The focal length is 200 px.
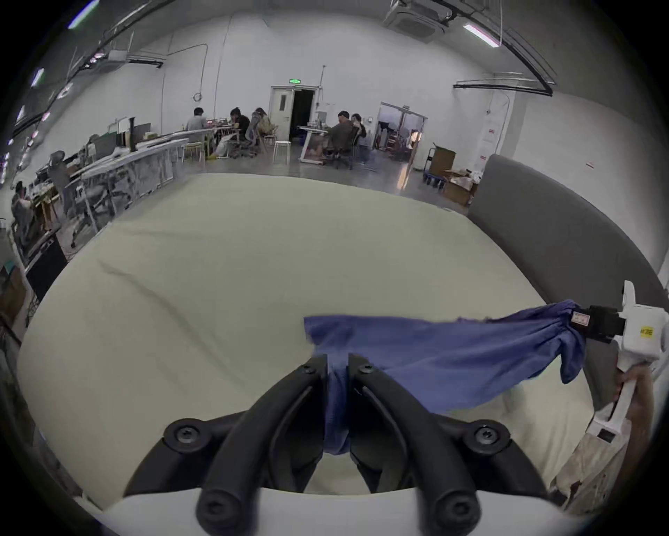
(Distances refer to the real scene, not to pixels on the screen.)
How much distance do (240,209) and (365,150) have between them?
5.487m

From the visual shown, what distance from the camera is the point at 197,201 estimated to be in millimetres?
674

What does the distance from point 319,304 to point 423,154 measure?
766.5 cm

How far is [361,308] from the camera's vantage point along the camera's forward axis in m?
0.407

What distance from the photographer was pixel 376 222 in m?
0.755

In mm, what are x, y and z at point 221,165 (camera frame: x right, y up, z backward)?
(-2149, 1945, -3028)

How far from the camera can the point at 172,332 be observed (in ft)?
0.881

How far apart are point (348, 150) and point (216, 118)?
504.7 cm

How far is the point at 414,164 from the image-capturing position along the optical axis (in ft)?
20.488

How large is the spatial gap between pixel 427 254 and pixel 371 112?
667.9cm

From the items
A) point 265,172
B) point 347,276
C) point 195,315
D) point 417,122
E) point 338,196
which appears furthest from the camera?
point 417,122

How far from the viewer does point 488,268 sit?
0.662 metres

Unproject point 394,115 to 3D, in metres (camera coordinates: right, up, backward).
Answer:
(2.001, 5.155, -5.215)

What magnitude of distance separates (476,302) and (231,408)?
63.3 cm

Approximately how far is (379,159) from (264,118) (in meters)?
3.867

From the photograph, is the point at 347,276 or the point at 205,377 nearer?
the point at 205,377

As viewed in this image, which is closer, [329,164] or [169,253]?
[169,253]

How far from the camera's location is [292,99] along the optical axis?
4.651 metres

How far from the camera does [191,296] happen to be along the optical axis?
340 millimetres

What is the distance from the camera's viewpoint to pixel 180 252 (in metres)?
0.429

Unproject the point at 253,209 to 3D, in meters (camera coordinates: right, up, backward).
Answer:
(-0.299, 0.218, -0.674)

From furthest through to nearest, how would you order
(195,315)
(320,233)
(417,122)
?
(417,122)
(320,233)
(195,315)

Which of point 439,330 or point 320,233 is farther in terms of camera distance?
point 320,233
